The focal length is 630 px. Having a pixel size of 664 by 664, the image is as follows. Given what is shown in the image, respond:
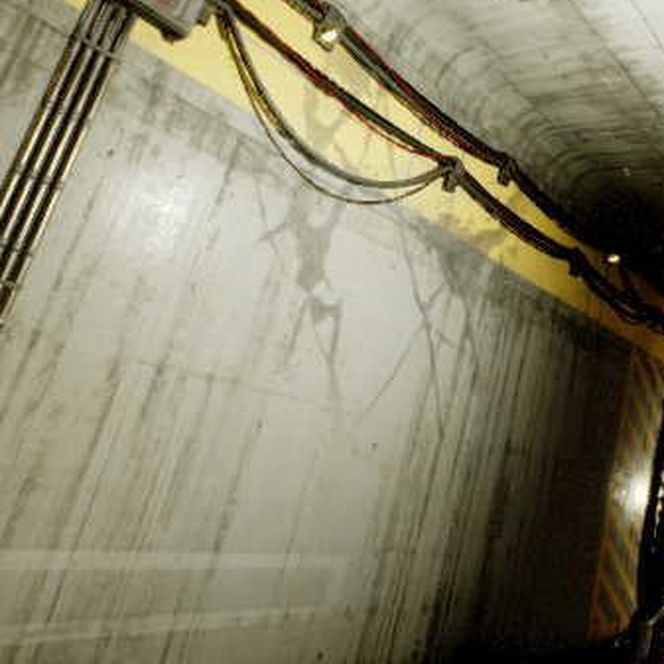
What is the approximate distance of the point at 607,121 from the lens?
6.69 m

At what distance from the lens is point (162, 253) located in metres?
4.73

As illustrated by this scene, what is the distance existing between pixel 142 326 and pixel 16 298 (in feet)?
2.71

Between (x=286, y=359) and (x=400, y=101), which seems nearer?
(x=286, y=359)

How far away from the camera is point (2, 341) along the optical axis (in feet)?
13.7

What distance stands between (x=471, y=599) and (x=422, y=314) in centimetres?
349

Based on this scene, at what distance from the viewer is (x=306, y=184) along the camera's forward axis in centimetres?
545

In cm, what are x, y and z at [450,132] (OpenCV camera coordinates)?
(128, -216, 643)

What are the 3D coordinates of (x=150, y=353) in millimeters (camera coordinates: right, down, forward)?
(-1261, 102, 4799)

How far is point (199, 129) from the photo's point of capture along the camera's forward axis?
4745 millimetres

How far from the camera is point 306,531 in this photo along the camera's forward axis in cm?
598

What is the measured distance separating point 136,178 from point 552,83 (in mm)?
4439

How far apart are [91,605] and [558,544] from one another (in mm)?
6417

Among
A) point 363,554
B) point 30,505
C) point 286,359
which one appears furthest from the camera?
point 363,554

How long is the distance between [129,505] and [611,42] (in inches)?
219

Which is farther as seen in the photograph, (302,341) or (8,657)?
(302,341)

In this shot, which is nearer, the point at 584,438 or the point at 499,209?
the point at 499,209

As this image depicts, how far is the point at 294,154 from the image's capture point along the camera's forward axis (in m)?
5.32

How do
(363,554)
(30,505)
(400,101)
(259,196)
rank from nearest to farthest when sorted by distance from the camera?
(30,505), (259,196), (400,101), (363,554)

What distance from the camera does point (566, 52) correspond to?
18.5 feet

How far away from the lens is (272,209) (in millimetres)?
5269

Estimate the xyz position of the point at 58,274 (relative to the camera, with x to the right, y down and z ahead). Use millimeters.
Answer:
(-1734, -414, 4310)

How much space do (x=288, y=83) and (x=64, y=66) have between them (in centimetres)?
179
